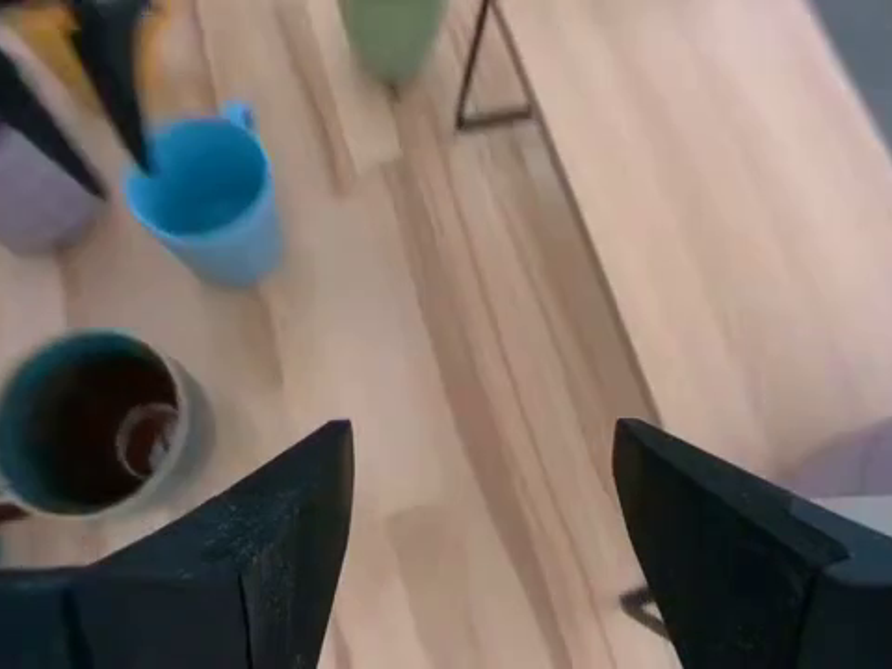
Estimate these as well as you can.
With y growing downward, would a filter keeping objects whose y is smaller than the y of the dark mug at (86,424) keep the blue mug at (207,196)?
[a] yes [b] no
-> a
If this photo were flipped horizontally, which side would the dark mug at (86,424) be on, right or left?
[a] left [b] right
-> b
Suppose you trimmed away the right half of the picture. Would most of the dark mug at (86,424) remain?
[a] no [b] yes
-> b
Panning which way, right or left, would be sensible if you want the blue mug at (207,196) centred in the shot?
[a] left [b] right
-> a
